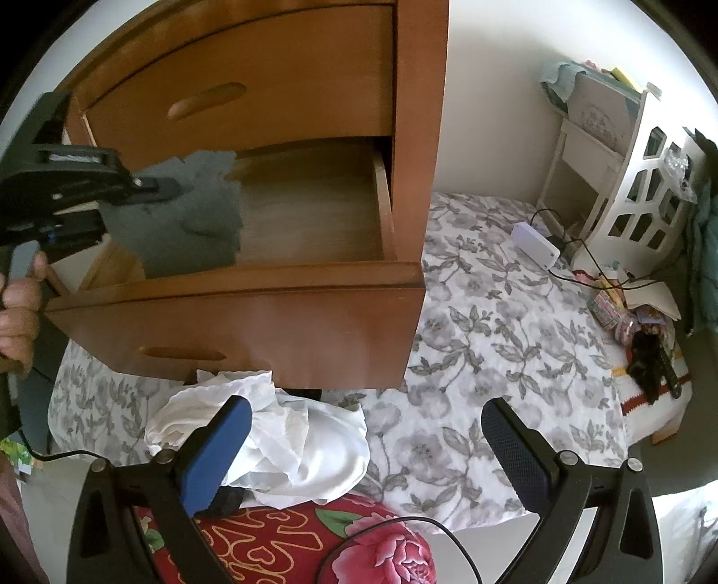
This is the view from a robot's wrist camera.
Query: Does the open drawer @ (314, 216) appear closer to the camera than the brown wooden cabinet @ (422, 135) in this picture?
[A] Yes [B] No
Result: [B]
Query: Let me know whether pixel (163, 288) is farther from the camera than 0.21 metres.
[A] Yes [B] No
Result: [B]
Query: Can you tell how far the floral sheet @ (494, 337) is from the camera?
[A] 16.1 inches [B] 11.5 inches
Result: [A]
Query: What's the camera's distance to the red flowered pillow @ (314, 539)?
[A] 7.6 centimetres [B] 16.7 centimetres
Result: [B]
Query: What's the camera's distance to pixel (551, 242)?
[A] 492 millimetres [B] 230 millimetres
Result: [A]
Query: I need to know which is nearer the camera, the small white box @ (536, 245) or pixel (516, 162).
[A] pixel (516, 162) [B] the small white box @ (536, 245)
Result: [B]
